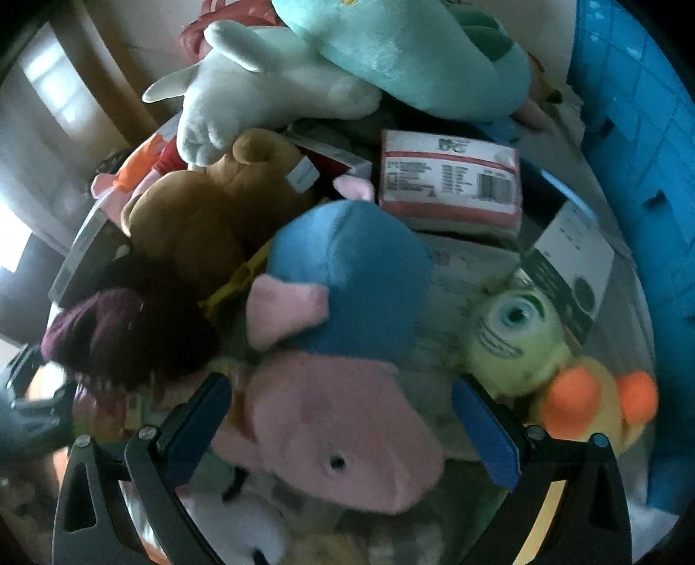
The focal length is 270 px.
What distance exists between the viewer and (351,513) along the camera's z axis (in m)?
0.140

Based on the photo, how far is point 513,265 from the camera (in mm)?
184

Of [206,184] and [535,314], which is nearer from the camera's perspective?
[535,314]

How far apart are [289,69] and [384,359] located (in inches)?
8.32

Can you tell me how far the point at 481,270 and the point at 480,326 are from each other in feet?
0.232

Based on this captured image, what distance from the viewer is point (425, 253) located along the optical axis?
154 mm

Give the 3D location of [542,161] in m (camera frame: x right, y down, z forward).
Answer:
(0.260, -0.176, 0.243)

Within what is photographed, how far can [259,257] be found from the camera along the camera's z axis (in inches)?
7.78

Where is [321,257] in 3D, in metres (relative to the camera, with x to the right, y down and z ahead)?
(-0.010, -0.019, 0.133)

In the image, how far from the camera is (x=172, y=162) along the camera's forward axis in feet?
0.784

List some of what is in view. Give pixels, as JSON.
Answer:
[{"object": "blue container", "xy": [643, 196]}]

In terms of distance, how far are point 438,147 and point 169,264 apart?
8.81 inches

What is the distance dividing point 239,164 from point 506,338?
200mm

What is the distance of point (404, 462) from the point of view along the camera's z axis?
3.94 inches

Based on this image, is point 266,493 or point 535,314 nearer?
point 535,314

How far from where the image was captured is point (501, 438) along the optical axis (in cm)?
6.6

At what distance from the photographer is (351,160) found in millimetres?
187
